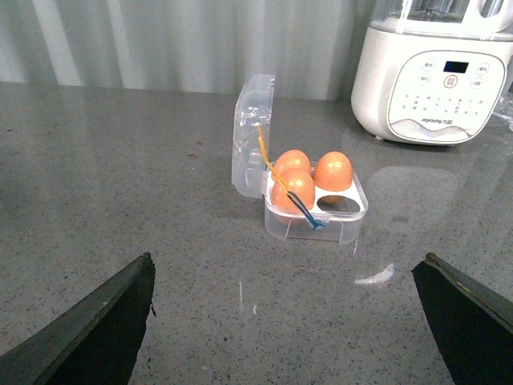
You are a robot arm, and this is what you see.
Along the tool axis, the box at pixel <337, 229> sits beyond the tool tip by 17.2 cm.
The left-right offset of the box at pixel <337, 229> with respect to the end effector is 6.9 cm right.
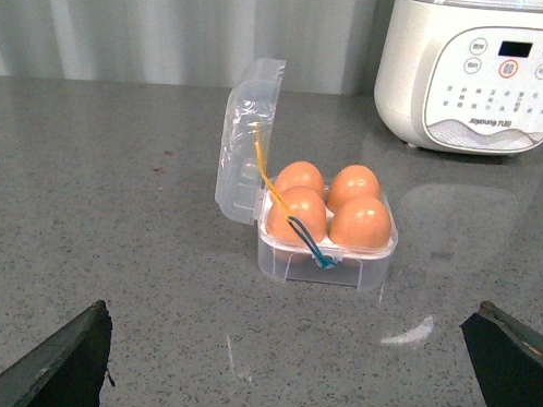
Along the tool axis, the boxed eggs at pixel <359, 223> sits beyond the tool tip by 17.7 cm.
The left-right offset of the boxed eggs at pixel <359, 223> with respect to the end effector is 6.6 cm right.
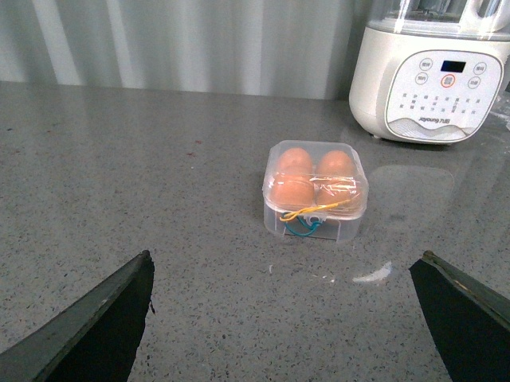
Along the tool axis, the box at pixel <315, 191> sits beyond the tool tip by 18.7 cm.
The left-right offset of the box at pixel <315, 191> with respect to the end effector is 5.0 cm right.
